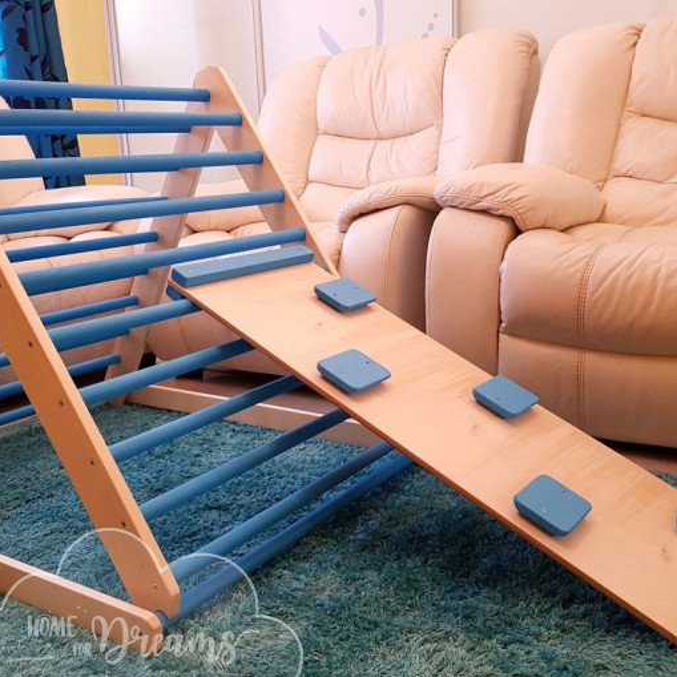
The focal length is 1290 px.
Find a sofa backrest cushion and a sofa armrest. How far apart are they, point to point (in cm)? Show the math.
Sofa backrest cushion: at (397, 113), depth ≈ 331.0 cm
Sofa armrest: at (524, 194), depth ≈ 249.5 cm
Offset across the image ≈ 38.1 cm
Depth offset = 331.0 − 249.5 = 81.5 cm
Total distance = √(offset across the image² + depth offset²) = √(38.1² + 81.5²) = 90.0 cm
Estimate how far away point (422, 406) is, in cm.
208.8
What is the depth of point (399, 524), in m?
2.164
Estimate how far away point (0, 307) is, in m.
1.905
